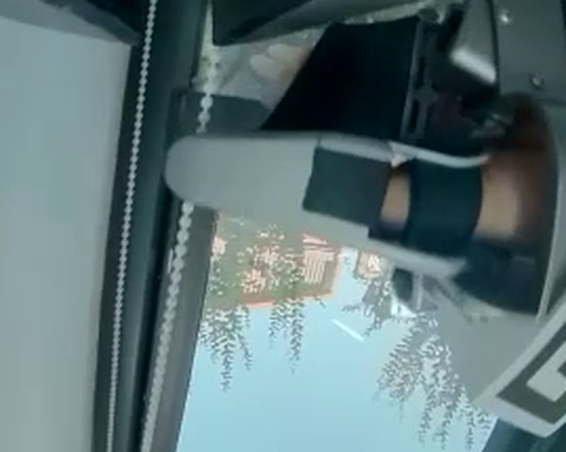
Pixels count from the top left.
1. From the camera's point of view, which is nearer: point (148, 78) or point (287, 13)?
point (287, 13)
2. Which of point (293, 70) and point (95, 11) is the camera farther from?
point (293, 70)
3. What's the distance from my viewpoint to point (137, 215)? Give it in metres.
approximately 0.210 meters
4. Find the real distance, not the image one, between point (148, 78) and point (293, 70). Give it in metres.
approximately 0.128 meters
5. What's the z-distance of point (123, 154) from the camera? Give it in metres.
approximately 0.198 meters
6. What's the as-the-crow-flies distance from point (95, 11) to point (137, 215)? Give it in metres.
approximately 0.168 meters
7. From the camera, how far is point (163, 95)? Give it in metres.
approximately 0.203 meters
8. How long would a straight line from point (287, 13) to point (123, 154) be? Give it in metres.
approximately 0.165 meters
